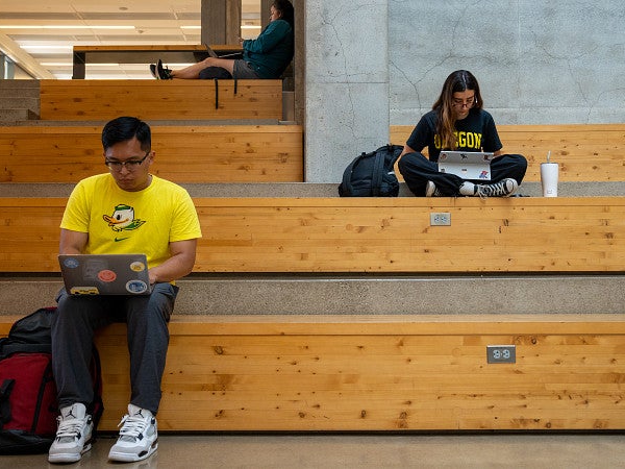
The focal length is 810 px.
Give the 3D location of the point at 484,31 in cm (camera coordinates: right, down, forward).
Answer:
(119, -140, 566)

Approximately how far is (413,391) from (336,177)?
1.72 meters

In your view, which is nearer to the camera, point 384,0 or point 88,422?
point 88,422

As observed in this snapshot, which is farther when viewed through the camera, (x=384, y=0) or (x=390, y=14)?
(x=390, y=14)

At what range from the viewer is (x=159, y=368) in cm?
250

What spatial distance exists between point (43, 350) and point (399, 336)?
3.80 ft

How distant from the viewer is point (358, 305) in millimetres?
3115

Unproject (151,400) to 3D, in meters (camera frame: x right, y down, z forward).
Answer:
(-0.49, 0.51, 2.46)

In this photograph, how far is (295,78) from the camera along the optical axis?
486cm

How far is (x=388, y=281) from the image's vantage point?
123 inches

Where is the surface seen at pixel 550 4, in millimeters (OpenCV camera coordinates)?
(1647, -1591, 5705)

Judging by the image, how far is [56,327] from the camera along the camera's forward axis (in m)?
2.48

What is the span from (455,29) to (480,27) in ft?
0.56

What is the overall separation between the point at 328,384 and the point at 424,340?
0.35m

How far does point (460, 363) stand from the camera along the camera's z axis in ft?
8.89

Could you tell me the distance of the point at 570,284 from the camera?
3125 mm

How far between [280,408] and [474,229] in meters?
1.15

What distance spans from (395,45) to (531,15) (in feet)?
3.17

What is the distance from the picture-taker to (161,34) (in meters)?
14.1

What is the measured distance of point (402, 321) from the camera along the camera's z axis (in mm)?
2731

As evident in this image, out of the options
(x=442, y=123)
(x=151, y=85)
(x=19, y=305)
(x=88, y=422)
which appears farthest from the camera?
(x=151, y=85)

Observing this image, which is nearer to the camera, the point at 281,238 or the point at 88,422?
the point at 88,422

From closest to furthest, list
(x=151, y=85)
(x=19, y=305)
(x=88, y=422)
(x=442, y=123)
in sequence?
1. (x=88, y=422)
2. (x=19, y=305)
3. (x=442, y=123)
4. (x=151, y=85)
